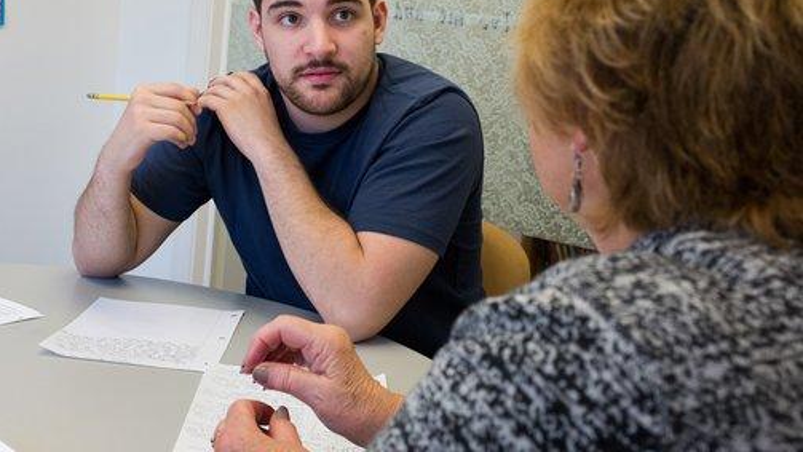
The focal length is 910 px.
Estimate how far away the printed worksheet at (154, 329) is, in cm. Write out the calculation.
Edge pixels: (53, 332), (227, 348)
True span: about 23.4 cm
Apparent span = sqrt((227 - 53)^2 + (348 - 332)^2) = 175 px
Distance = focal length * true span / apparent span = 910 * 23.4 / 175 = 121.7 cm
